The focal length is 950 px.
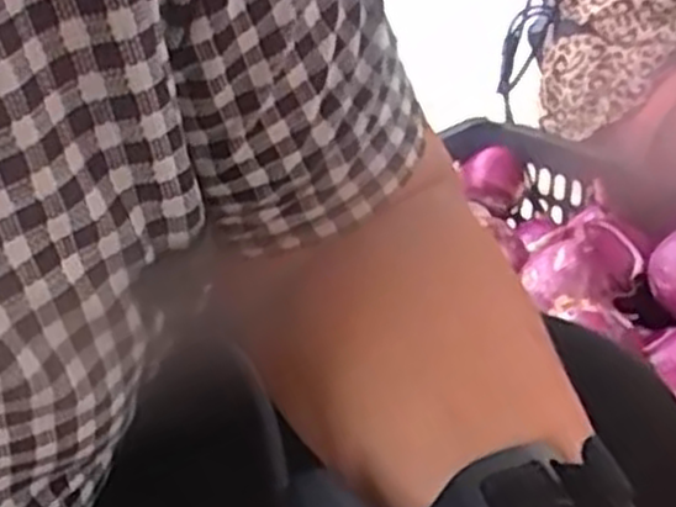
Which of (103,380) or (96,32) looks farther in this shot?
(103,380)

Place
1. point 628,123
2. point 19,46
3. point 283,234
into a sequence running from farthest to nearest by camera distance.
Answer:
point 628,123
point 283,234
point 19,46

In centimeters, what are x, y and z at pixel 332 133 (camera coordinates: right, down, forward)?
(-0.2, -3.9, 31.3)

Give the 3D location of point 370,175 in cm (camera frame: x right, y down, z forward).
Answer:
(1.1, -2.7, 32.9)

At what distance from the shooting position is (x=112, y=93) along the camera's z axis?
0.794 feet

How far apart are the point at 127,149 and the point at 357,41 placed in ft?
0.303

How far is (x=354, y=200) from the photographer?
33.3 cm

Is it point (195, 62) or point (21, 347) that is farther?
point (195, 62)

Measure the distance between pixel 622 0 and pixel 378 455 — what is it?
80.2 cm

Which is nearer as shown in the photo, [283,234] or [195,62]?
[195,62]

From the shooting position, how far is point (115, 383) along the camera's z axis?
0.277 metres

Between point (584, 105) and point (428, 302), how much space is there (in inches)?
30.36

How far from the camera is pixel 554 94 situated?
3.546 feet

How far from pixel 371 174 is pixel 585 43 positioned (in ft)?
2.515

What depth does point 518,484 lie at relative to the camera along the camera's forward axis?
255mm

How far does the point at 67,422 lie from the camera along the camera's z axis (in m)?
0.268

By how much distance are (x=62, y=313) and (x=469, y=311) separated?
0.432 ft

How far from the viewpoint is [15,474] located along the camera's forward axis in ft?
0.899

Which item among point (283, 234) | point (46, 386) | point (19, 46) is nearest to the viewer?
point (19, 46)

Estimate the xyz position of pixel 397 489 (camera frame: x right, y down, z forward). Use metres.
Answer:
(0.018, 0.071, 0.284)

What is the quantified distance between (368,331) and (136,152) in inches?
4.27

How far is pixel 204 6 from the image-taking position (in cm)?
26.1

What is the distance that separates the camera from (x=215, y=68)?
10.79 inches
